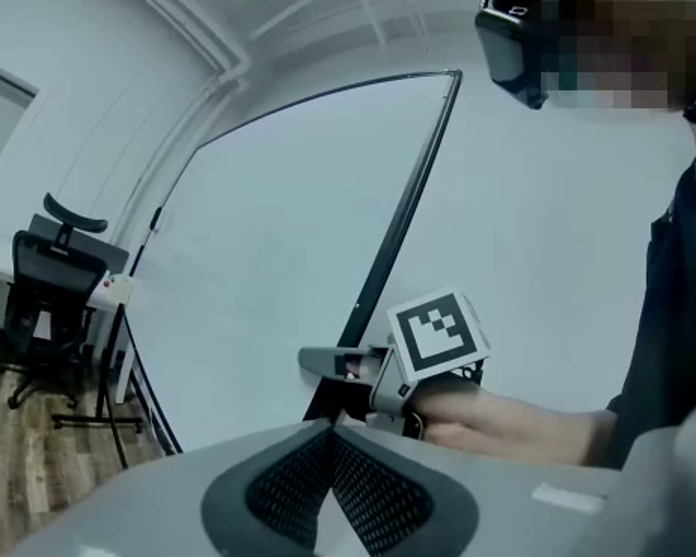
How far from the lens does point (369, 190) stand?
0.398 metres

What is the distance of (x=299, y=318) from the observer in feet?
1.177

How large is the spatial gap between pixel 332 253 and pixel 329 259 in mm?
11

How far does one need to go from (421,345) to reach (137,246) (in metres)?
2.130

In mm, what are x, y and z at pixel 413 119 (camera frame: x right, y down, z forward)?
(137, -329, 428)

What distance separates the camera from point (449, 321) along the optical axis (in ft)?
0.520

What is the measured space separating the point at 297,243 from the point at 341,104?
1.427 ft

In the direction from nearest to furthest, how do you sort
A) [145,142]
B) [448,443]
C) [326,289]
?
[448,443]
[326,289]
[145,142]

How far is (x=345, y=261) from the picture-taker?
36.3 cm

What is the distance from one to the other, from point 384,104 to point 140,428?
6.680 ft

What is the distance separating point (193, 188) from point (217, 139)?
1.004 feet

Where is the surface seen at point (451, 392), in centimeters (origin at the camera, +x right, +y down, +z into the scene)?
(8.1, 8.5, 15.5)

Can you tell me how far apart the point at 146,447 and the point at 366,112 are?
1.901 meters

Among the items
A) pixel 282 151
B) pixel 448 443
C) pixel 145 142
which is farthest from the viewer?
pixel 145 142

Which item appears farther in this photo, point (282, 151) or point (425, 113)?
point (282, 151)

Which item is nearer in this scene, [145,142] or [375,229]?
[375,229]

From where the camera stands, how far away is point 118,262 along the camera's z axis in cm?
122.7

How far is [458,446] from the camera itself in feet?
0.449

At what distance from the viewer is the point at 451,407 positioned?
0.486 ft

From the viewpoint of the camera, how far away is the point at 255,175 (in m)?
0.583

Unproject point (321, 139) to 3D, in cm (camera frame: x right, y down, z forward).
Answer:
(-5.8, -34.0, 52.0)

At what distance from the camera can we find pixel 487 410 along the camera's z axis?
138mm

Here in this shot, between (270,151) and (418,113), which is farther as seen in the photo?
(270,151)
